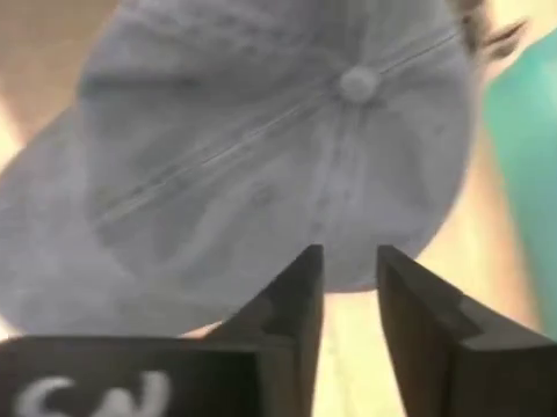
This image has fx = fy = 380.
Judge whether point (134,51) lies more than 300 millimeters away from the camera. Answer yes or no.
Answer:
no
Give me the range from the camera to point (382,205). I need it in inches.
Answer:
5.8 inches
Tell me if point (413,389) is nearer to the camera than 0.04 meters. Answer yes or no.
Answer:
no
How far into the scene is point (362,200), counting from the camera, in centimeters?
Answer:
14.7 centimeters
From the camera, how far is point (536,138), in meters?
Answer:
0.168 meters
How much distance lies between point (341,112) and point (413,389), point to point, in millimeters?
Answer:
105 millimeters
